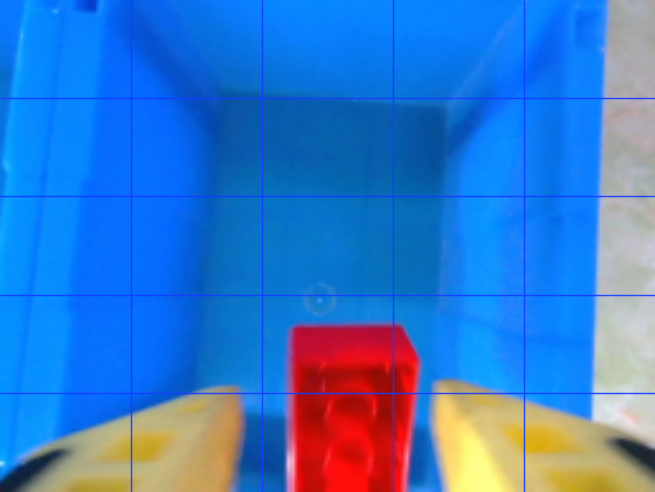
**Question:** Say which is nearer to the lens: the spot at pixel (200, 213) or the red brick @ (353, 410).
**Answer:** The red brick @ (353, 410).

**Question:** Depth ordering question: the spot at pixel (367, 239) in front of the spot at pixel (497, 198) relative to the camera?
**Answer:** No.

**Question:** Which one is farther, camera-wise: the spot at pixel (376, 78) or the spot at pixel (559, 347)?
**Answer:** The spot at pixel (376, 78).

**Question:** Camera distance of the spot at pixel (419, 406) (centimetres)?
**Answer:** Roughly 21.3 cm.

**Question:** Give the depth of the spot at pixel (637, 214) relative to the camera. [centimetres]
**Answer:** Roughly 22.1 cm.

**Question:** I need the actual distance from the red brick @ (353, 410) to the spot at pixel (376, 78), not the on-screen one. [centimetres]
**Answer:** Roughly 16.0 cm.

